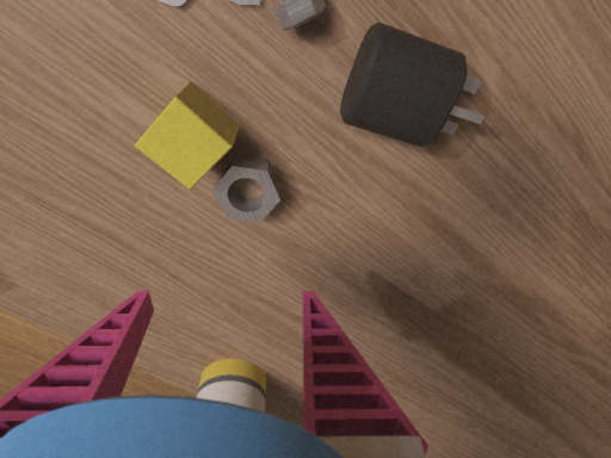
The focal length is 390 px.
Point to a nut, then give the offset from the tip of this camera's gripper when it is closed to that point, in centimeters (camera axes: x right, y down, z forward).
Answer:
[242,203], offset (-1.0, -3.8, 9.6)

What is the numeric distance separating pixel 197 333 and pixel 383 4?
0.800 feet

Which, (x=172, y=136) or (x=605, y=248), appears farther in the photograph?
(x=605, y=248)

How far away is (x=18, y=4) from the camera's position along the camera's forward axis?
0.173 m

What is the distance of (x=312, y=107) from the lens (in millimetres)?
202

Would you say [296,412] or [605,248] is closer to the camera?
[605,248]

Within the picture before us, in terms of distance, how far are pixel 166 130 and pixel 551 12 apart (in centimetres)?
18.8

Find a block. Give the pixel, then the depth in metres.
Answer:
(189, 136), 0.176 metres

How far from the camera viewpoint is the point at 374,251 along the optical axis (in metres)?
0.254

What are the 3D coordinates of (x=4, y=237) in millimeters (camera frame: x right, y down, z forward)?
(-187, 6, 239)

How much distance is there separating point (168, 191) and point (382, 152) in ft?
0.411

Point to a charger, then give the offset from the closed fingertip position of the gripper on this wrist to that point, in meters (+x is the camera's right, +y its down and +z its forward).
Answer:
(406, 87), offset (0.069, -0.084, 0.039)

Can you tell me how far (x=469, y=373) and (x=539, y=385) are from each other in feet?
0.230

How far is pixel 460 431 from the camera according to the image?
375 mm

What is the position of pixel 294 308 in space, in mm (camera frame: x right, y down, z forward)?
(-8, 57, 279)

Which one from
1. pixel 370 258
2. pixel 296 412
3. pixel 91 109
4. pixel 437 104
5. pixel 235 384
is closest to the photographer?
pixel 437 104

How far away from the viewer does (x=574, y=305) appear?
0.288 metres

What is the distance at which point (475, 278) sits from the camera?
10.62 inches

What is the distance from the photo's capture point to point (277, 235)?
245mm

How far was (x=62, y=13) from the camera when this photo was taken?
0.576 feet
